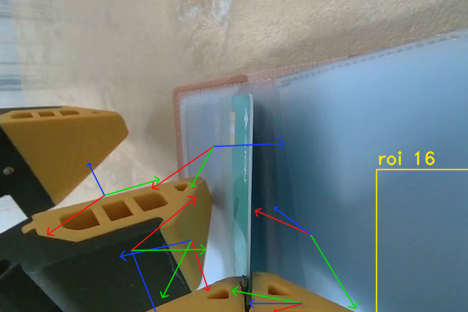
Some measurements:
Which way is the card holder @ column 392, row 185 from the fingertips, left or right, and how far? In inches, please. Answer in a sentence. For the fingers to line up with the card holder @ column 392, row 185, the hand should shift 1.4 inches to the right.
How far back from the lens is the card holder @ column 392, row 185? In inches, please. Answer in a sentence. The z-distance from the camera to the card holder @ column 392, row 185 is 3.3 inches.
